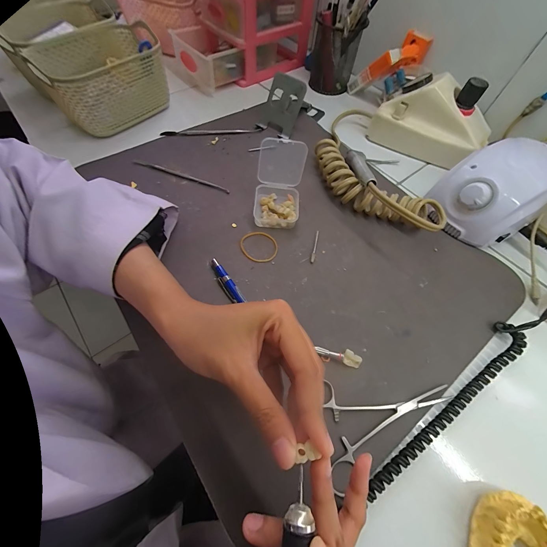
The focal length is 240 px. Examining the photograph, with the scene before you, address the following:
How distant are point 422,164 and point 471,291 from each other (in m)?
0.224

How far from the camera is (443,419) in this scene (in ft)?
0.710

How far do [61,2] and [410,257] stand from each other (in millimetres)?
667

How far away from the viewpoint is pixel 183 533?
0.321 m

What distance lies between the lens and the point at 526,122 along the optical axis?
1.171 feet

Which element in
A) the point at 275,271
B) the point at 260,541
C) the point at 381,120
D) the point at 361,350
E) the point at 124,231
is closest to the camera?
the point at 260,541

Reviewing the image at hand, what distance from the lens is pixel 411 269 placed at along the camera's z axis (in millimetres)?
293

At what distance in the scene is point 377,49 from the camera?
0.463 m

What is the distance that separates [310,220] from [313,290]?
0.095m

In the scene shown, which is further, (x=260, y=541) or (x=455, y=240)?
(x=455, y=240)

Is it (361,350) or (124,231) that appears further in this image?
(361,350)

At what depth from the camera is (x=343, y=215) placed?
0.330 m

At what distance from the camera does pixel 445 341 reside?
255mm

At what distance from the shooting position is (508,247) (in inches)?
12.37

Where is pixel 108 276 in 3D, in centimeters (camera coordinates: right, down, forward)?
(-13.7, 0.2, 20.4)

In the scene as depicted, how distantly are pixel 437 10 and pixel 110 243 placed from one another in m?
0.679

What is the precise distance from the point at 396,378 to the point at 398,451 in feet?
0.192

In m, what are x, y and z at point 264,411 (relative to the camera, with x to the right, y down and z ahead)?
(-0.005, 0.082, 0.145)

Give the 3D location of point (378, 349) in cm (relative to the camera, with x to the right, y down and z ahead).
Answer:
(10.6, 7.7, 24.7)

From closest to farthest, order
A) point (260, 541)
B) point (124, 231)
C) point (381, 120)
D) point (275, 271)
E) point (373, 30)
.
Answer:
point (260, 541) → point (124, 231) → point (275, 271) → point (381, 120) → point (373, 30)

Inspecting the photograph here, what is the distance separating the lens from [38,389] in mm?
220

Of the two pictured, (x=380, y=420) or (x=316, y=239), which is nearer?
(x=380, y=420)

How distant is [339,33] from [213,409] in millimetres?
570
